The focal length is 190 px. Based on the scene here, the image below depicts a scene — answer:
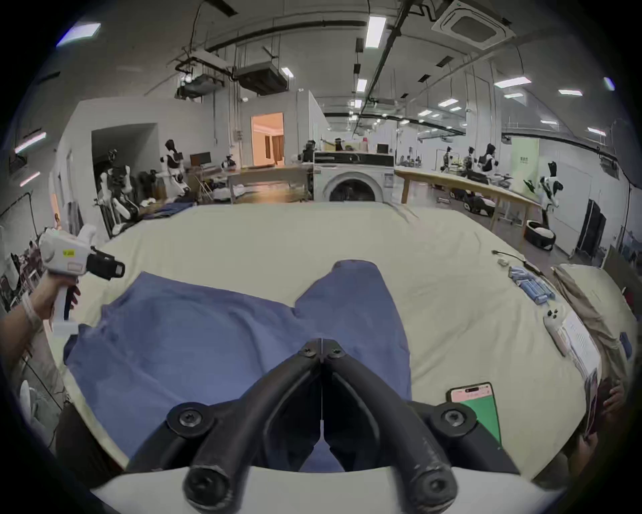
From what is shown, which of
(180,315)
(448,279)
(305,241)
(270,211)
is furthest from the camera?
(270,211)

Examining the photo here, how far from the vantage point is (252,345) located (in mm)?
241

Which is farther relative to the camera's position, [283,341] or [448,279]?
[448,279]

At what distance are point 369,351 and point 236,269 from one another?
33.2 centimetres

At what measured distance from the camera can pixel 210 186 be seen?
3561 millimetres

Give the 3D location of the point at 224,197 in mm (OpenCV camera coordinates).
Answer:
(-1953, -1211, 3418)

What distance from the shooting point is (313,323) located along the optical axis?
27.9 cm

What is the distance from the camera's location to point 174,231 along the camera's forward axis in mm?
647

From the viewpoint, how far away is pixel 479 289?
0.338 metres

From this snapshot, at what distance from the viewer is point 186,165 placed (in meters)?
3.727

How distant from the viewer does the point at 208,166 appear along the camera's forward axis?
4236mm

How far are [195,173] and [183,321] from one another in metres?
4.758

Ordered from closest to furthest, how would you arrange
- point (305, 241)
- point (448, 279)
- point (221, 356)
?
point (221, 356), point (448, 279), point (305, 241)

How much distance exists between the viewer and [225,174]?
1.461 meters

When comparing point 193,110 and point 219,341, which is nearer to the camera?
point 219,341

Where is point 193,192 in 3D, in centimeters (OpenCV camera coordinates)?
(-258.4, -130.9, 314.1)

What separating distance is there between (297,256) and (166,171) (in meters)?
3.963

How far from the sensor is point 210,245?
1.739 feet

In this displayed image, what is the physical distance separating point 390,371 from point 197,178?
4.891m

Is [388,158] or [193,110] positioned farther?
[193,110]

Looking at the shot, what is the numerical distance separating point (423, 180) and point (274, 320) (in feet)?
4.571

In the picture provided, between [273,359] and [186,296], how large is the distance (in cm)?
23.6

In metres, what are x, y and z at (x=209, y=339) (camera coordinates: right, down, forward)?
(-0.170, 0.126, 0.242)
